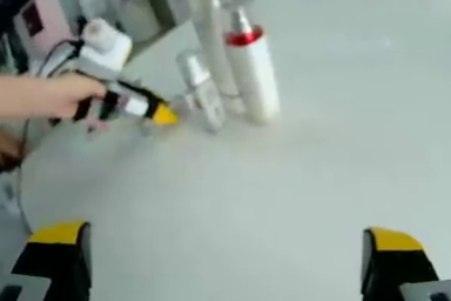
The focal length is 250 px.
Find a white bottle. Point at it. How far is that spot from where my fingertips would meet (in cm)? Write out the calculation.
Where the fingertips would meet: at (243, 215), depth ≈ 12.8 cm
White bottle: at (247, 48), depth ≈ 27.5 cm
Forward = object depth − fingertip depth = 27.5 − 12.8 = 14.7 cm
Right of the fingertips ≈ 1.7 cm
Down from the fingertips ≈ -12.9 cm
Straight-line distance = √(forward² + right² + down²) = √(14.7² + 1.7² + (-12.9)²) = 19.6 cm
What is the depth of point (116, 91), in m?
0.32
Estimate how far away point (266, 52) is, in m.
0.29
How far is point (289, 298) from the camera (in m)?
0.16
